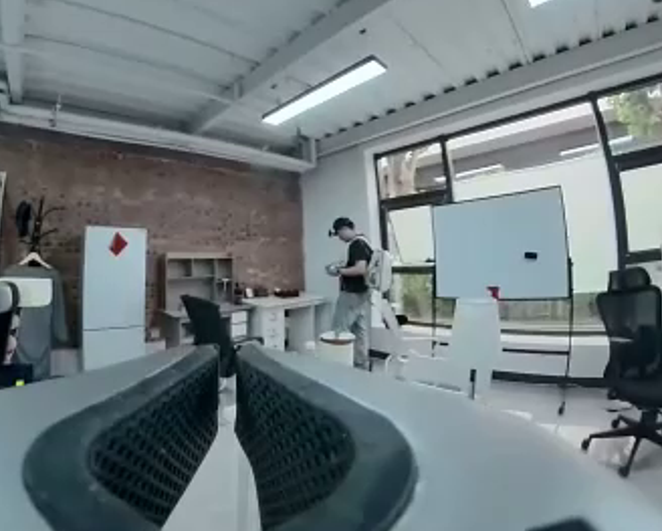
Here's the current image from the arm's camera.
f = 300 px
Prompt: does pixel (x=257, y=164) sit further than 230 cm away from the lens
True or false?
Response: true

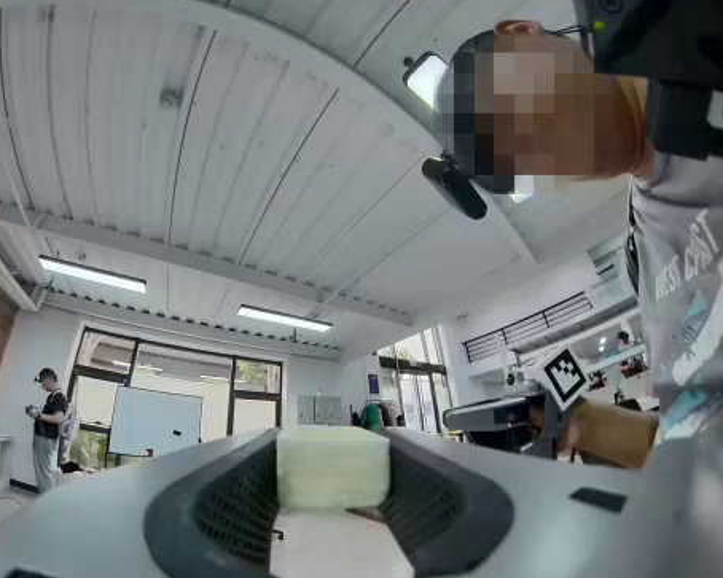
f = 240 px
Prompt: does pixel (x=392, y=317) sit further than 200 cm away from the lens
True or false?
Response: true

